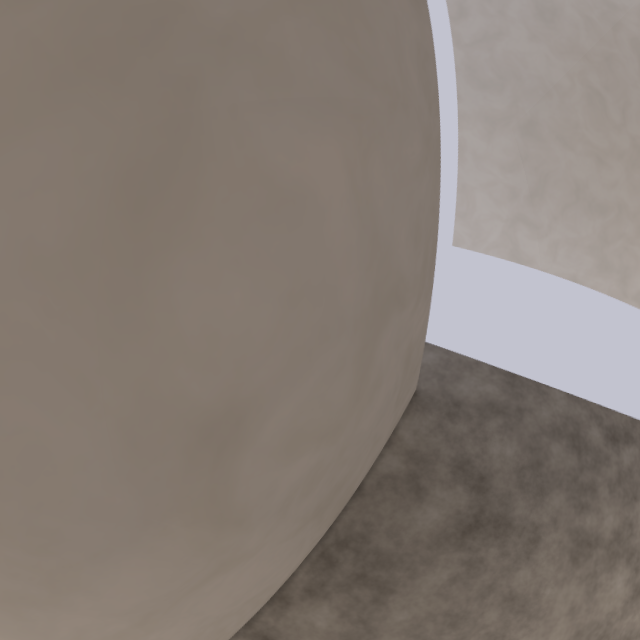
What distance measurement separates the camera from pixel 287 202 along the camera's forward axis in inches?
15.52

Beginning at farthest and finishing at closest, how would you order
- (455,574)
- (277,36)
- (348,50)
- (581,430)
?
(581,430)
(455,574)
(348,50)
(277,36)

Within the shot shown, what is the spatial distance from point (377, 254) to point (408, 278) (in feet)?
1.099

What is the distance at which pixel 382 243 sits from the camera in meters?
0.714

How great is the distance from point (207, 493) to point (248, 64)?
0.676 metres

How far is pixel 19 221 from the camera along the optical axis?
0.129 metres

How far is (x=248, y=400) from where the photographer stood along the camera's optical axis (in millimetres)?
458

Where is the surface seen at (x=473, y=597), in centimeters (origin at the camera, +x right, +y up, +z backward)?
(84.5, -152.8, -85.1)

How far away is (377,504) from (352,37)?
78.78 inches

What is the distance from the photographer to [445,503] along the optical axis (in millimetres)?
1349

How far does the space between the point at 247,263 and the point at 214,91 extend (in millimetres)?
230

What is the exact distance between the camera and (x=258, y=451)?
52.8 centimetres

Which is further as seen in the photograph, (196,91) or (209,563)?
(209,563)

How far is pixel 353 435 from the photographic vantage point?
1036mm

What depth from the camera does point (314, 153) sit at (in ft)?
1.320

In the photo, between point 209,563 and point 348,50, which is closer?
point 348,50

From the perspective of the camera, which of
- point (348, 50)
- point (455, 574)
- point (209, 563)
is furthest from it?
point (455, 574)

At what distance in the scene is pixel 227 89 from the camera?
243mm

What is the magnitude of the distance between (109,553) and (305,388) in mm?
521

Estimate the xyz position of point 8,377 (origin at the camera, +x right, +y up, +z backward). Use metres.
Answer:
(-0.290, -0.054, -0.144)

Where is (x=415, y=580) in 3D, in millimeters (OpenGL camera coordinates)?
(525, -1433, -1029)

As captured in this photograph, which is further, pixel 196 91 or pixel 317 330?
pixel 317 330

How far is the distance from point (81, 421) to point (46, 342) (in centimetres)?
10.1
